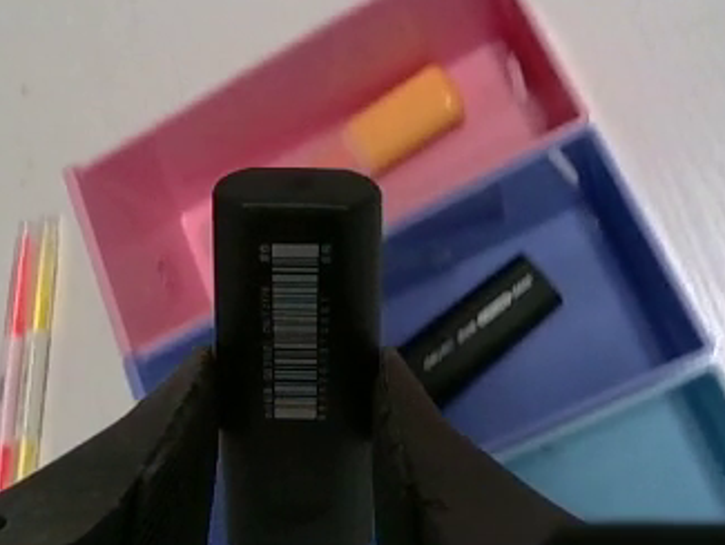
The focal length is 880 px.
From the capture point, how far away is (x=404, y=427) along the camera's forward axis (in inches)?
4.21

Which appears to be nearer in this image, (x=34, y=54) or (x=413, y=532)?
(x=413, y=532)

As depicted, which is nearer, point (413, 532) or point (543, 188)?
point (413, 532)

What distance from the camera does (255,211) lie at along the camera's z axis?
12.2 cm

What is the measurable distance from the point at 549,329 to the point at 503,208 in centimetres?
5.1

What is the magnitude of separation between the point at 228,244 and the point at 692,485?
0.732 feet

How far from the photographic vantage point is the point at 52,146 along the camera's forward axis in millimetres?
404

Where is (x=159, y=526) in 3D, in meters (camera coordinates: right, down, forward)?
(-0.020, 0.025, 0.086)

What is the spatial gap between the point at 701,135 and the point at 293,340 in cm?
23.3

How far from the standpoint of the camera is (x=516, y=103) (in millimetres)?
331

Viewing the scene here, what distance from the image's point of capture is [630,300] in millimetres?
307

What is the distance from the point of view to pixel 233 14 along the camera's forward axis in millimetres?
385

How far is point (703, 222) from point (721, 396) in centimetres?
8.9

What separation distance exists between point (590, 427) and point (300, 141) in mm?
156

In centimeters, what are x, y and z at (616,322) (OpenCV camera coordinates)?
(8.9, 1.8, 30.7)

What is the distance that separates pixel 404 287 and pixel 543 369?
59 millimetres

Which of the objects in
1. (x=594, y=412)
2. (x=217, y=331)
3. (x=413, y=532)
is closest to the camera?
(x=413, y=532)

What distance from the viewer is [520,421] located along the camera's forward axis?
312 mm

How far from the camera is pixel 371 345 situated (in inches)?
5.39

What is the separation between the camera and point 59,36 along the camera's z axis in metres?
0.415

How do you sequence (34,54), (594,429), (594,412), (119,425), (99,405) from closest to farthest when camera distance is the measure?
1. (119,425)
2. (594,412)
3. (594,429)
4. (99,405)
5. (34,54)

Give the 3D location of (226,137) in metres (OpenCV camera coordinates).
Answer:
(-0.051, -0.051, 0.327)

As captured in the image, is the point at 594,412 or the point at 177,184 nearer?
the point at 594,412
